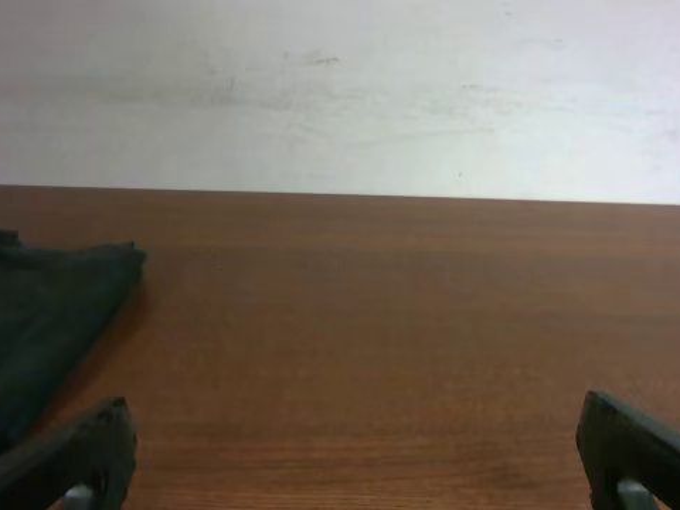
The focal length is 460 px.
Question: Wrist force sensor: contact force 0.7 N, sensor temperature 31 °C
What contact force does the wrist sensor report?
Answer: 0.7 N

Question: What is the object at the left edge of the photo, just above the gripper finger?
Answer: A dark piece of cloth

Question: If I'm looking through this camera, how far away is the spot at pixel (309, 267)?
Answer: about 471 millimetres

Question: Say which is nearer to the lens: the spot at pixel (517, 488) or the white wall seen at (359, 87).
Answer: the spot at pixel (517, 488)

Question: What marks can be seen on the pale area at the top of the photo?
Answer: Faint scuffs and smudges

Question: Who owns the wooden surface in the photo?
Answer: The photo can't tell

